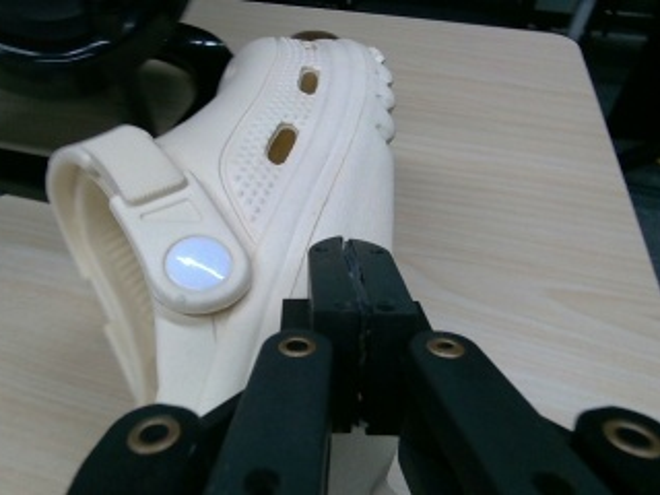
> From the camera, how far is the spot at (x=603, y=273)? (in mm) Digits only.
252
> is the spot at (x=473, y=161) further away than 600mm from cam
no
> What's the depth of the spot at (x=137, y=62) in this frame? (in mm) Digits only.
198
